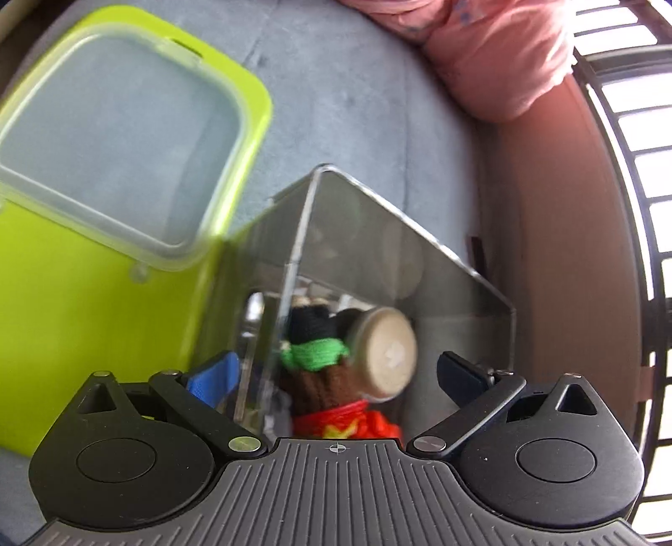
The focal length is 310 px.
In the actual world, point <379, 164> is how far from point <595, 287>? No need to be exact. 49 centimeters
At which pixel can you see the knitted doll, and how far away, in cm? <324, 370>, 24 centimeters
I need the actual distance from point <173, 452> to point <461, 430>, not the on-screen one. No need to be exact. 7 centimeters
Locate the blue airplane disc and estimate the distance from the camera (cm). Not in this picture
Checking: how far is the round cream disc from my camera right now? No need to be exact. 30 centimeters
